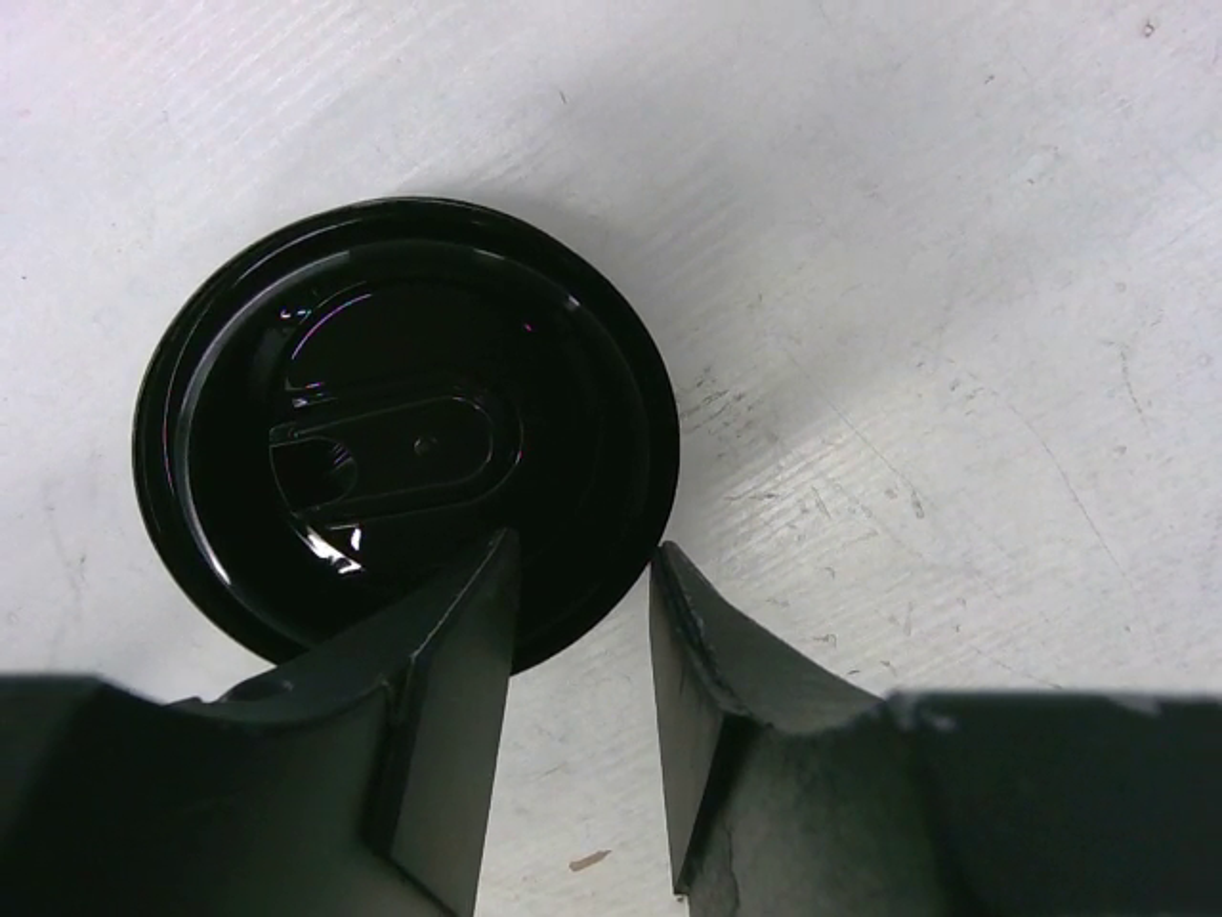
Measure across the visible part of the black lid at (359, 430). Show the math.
Physical size ≈ 10.0 cm
Edges: (136, 423), (676, 441)
Apparent size = sqrt((676 - 136)^2 + (441 - 423)^2) = 540 px
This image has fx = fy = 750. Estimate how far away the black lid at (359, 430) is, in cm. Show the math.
Distance = focal length * physical size / apparent size = 750 * 10.0 / 540 = 13.9 cm
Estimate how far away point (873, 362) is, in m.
0.156
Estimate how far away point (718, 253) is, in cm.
15.0
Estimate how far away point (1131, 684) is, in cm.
18.0
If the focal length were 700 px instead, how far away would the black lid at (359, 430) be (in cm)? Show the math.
Distance = focal length * physical size / apparent size = 700 * 10.0 / 540 = 13.0 cm
